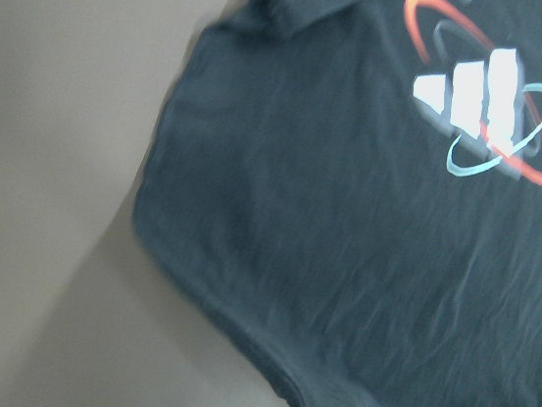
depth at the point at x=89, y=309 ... 0.309 m
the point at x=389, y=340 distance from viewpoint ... 0.406 m
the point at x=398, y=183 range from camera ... 0.405 m
